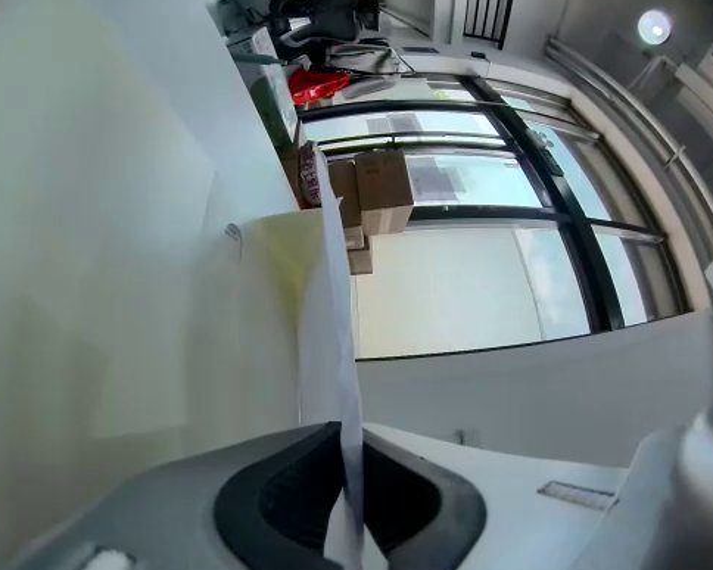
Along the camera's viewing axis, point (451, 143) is 179.6 cm out.
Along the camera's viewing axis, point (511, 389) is 82.2 cm out.
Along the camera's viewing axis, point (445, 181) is 165.7 cm out.
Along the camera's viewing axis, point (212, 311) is 10.0 cm out.
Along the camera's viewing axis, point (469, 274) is 138.5 cm out.
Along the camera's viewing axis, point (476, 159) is 177.3 cm out.
